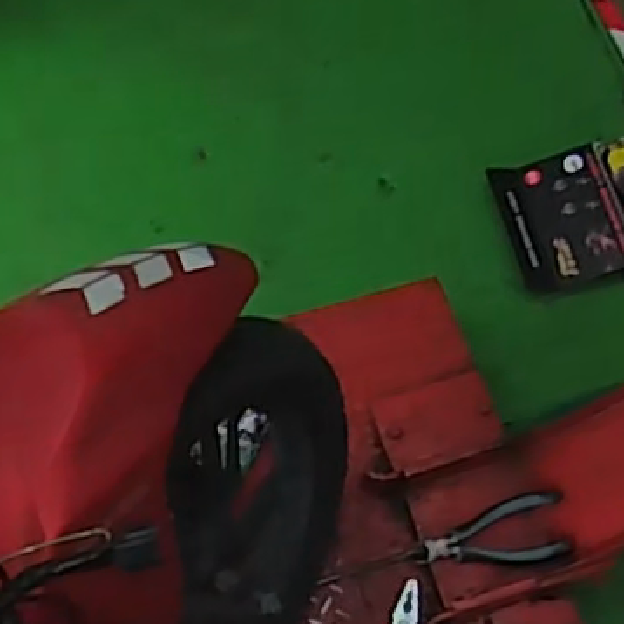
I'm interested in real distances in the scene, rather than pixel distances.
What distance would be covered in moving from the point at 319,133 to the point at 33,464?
1158 mm

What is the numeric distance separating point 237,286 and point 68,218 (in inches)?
33.37

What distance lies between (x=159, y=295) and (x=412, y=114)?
3.442 ft

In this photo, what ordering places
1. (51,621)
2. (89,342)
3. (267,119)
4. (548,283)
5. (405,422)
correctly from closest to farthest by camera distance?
1. (51,621)
2. (89,342)
3. (405,422)
4. (548,283)
5. (267,119)

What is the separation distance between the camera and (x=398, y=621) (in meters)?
1.163

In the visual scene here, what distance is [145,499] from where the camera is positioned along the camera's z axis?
26.03 inches

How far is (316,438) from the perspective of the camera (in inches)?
42.48

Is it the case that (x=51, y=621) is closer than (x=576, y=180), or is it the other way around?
(x=51, y=621)

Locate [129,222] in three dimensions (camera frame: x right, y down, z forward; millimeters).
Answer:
(-285, -140, 1590)

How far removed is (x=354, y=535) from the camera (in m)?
1.228

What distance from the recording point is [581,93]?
1.727 meters

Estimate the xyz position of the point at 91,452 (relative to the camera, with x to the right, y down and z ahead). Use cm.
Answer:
(-14.0, 8.9, 63.7)

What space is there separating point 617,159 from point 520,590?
0.768m

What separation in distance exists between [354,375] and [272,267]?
0.352 meters

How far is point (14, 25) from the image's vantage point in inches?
70.92

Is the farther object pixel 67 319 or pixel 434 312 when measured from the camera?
pixel 434 312

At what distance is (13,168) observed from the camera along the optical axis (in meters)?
1.628

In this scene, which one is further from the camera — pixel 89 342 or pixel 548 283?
pixel 548 283

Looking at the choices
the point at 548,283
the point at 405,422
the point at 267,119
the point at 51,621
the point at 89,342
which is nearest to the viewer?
the point at 51,621

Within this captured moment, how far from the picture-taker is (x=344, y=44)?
1777 millimetres

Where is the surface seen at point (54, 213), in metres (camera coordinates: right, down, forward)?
(-0.399, -0.152, 1.582)

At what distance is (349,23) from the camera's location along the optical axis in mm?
1795

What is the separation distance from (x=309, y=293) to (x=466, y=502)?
47.0cm
